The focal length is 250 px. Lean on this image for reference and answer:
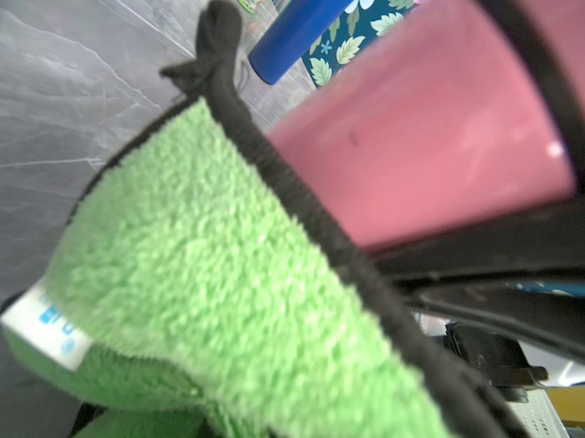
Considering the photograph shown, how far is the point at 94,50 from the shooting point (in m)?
0.19

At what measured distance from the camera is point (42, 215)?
0.415 ft

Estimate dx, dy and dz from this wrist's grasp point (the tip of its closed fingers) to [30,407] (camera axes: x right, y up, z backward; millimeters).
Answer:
(-110, -33, -5)

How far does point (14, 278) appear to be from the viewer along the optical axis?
10.8cm

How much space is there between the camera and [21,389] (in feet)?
0.32

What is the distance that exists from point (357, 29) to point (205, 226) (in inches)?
29.23

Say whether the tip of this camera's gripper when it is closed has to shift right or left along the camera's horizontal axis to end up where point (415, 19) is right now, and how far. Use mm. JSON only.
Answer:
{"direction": "right", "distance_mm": 40}

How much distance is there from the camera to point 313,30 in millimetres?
379

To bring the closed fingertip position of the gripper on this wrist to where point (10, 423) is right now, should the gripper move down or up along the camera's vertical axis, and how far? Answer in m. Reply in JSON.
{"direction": "down", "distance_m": 0.036}

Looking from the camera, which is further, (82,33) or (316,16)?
(316,16)

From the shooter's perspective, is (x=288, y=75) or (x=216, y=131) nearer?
(x=216, y=131)

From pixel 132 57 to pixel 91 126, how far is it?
9.9cm

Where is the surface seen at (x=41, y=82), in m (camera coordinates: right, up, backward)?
(-0.178, 0.091, -0.150)

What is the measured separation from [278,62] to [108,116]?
0.31 m

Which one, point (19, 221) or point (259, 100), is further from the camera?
point (259, 100)

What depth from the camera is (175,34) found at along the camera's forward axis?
0.28 metres

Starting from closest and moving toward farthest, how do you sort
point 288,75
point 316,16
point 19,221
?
1. point 19,221
2. point 316,16
3. point 288,75

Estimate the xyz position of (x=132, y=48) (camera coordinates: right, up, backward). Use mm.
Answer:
(-160, 160, -226)

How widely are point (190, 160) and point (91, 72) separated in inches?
8.85

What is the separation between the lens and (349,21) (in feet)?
2.06

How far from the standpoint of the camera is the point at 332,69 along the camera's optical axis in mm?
671

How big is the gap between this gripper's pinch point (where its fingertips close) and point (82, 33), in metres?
0.28

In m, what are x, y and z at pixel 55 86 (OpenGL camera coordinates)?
(-0.174, 0.092, -0.157)

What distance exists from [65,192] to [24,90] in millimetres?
73

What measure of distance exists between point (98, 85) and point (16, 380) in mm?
198

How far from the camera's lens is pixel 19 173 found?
0.12 metres

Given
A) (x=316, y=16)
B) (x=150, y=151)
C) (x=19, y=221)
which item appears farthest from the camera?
(x=316, y=16)
